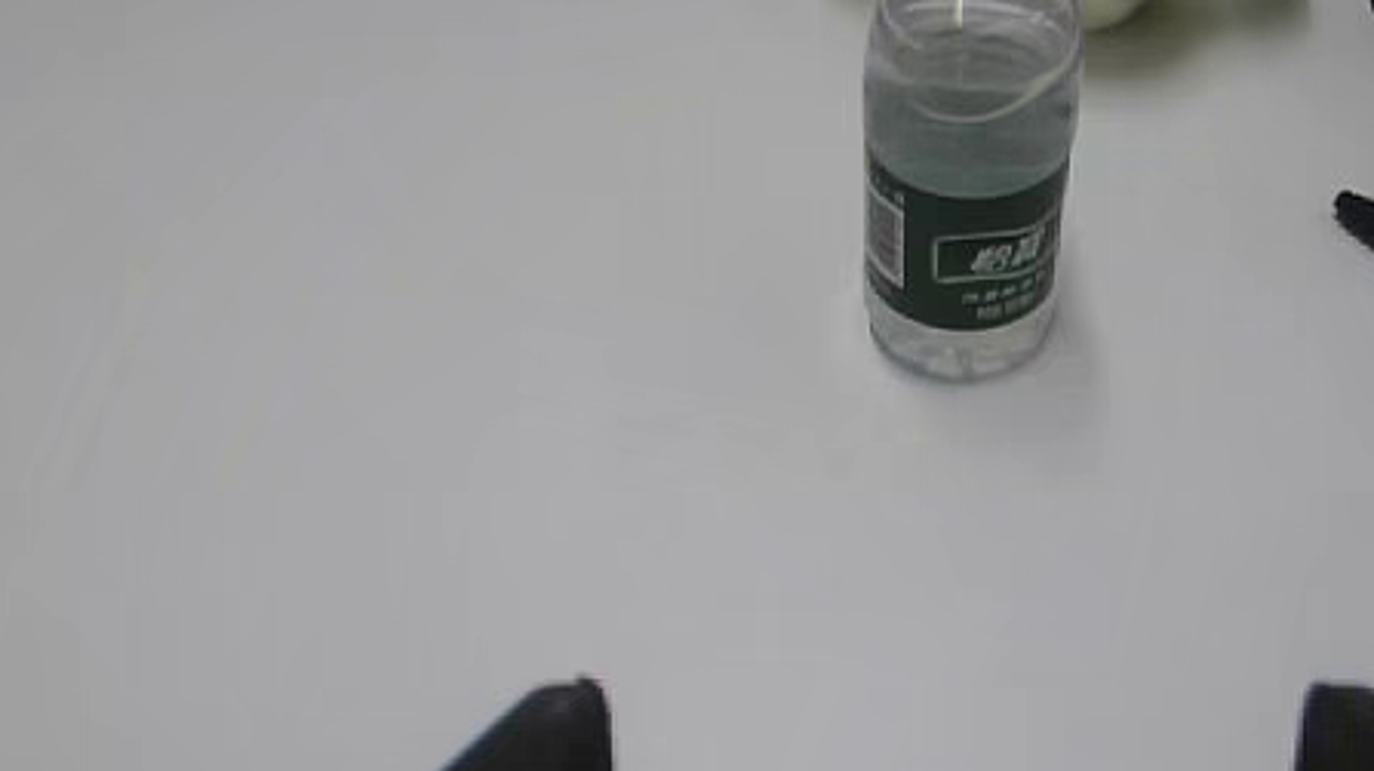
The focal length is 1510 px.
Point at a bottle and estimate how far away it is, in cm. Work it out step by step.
Pixel: (979, 35)
Edges: (868, 69), (1076, 88)
Size in the image = sqrt((1076 - 868)^2 + (88 - 69)^2) = 209 px
Actual size: about 5.4 cm
Distance from the camera = focal length * actual size / size in the image = 1510 * 5.4 / 209 = 39.0 cm
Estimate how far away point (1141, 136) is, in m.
0.539
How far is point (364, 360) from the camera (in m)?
0.464
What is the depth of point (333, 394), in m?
0.455
